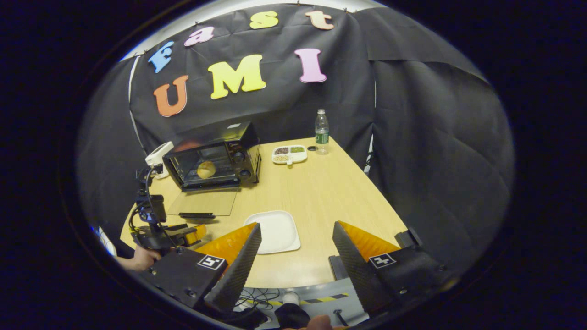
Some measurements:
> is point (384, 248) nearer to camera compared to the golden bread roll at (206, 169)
yes
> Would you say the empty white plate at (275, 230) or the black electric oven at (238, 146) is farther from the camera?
the black electric oven
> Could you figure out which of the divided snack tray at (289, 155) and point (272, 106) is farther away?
point (272, 106)
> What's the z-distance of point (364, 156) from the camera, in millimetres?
1108 mm
